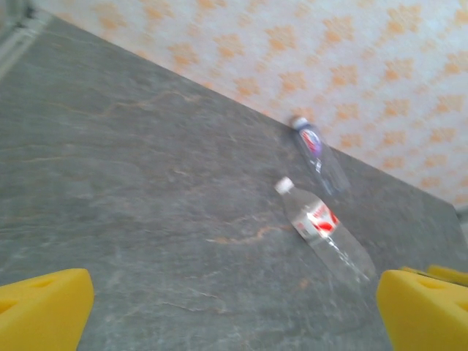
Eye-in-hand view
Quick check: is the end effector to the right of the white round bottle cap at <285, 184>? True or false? false
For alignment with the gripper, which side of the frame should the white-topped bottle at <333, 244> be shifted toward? left
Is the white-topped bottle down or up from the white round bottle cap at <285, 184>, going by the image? down
